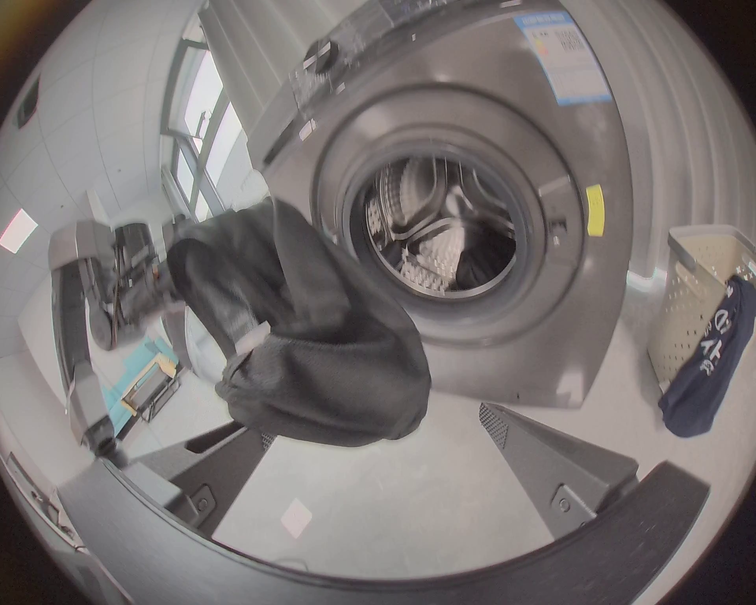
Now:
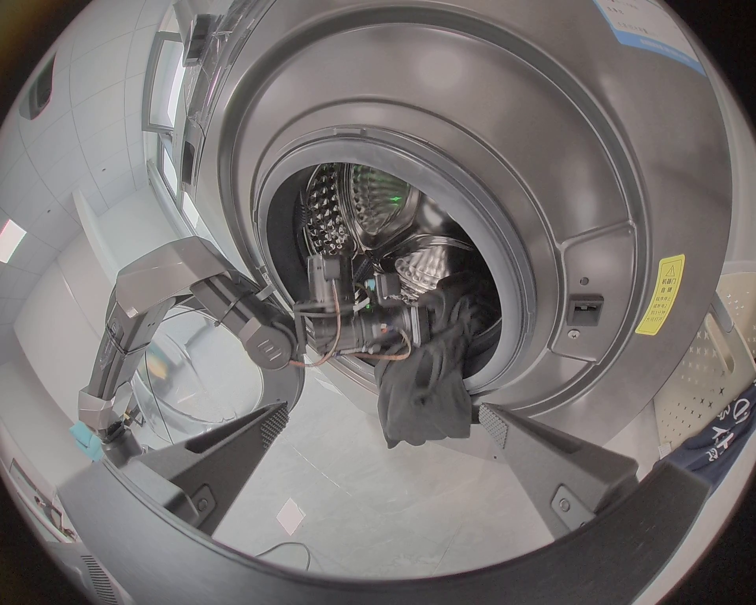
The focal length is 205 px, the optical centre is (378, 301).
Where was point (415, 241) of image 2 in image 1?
[438, 227]
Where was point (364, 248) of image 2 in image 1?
[394, 237]
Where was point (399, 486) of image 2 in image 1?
[431, 442]
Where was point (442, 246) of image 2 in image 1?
[460, 227]
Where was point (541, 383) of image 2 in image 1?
[545, 288]
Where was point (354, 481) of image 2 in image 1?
[386, 444]
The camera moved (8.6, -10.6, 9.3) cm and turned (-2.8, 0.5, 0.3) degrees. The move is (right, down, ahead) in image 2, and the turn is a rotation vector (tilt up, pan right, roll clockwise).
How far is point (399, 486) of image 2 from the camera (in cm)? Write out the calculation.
In image 1: (431, 442)
Lens distortion: too large to triangulate
Estimated depth: about 39.9 cm
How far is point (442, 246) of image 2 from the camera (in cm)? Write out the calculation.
In image 1: (460, 227)
Lens distortion: small
With the camera's turn undone = (460, 227) rotated by (2.8, -0.5, -0.3) degrees = (459, 215)
Parallax in y = 215 - 246 = -31 px
Pixels from centre = 215 - 301 = -86 px
Depth = (focal length * move down - pixels from centre * move ahead) / parallax = (205 * (-10.6) - (-86) * 9.3) / (-31) = (-2173 - (-799.8)) / (-31) = -1373.2 / (-31) = 44.3 cm
